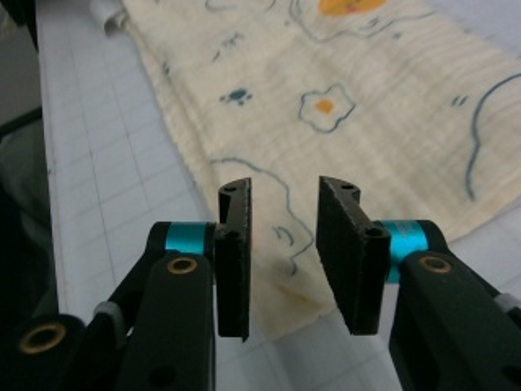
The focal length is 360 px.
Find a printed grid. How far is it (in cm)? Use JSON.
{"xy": [121, 183], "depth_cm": 18.3}
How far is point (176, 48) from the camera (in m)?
0.239
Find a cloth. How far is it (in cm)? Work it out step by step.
Location: (350, 92)
Edges: (193, 173), (482, 42)
Apparent size = sqrt((482 - 193)**2 + (173 - 42)**2) = 317 px
Actual size ~ 15.7 cm
Depth = focal length * actual size / apparent size = 360 * 15.7 / 317 = 17.8 cm
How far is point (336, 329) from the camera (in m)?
0.119
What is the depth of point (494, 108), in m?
0.152
